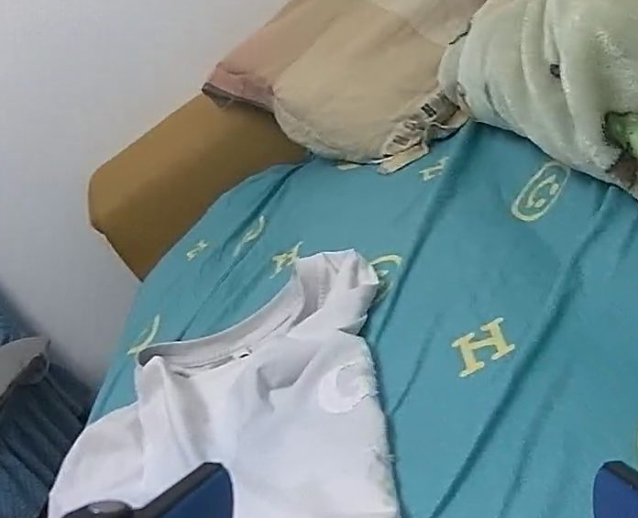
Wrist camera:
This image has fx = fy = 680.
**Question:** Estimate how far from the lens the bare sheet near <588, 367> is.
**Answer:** From the viewpoint of this photo, the bare sheet near <588, 367> is 38.5 centimeters away.

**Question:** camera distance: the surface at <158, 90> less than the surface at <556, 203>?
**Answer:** no

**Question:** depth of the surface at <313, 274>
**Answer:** From where the picture was taken, the surface at <313, 274> is about 62.3 centimeters away.

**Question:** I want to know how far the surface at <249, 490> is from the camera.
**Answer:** Looking through the camera, the surface at <249, 490> is about 45.1 centimeters away.

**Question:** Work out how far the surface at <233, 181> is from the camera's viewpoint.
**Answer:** The camera's distance to the surface at <233, 181> comes out to 112.5 centimeters.

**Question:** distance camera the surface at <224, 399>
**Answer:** The camera sees the surface at <224, 399> at a depth of 58.7 centimeters.

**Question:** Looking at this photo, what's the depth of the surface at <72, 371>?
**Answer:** The depth of the surface at <72, 371> is 143.1 centimeters.

